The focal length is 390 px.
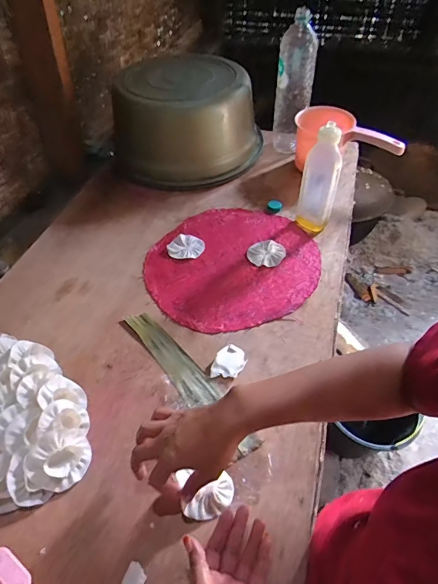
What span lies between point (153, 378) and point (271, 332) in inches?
8.48

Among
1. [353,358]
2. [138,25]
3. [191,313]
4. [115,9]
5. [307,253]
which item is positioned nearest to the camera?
[353,358]

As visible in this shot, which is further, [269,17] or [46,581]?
[269,17]

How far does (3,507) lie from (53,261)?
46.3cm

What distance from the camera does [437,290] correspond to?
6.536 ft

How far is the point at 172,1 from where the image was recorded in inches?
58.57

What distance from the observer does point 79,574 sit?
450 millimetres

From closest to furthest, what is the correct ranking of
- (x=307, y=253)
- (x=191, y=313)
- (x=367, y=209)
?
(x=191, y=313) → (x=307, y=253) → (x=367, y=209)

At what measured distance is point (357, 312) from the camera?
1916 mm

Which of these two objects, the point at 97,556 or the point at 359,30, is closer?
the point at 97,556

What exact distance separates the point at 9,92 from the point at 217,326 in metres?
0.746

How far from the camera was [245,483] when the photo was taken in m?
0.518

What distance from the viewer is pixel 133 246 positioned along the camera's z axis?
0.848 meters

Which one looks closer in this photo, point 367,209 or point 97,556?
point 97,556

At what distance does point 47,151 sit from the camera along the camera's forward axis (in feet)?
3.487

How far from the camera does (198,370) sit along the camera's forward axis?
2.073 ft

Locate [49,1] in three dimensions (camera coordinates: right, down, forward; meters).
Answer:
(-0.357, -0.610, 0.828)

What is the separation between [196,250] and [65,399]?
39.3cm

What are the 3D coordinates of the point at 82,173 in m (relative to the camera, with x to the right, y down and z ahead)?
(-0.401, -0.346, 1.154)

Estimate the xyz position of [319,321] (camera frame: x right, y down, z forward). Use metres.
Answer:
(0.178, 0.052, 0.696)

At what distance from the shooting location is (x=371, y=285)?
6.608 ft

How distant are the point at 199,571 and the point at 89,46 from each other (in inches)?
48.87

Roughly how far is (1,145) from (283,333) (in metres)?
0.790
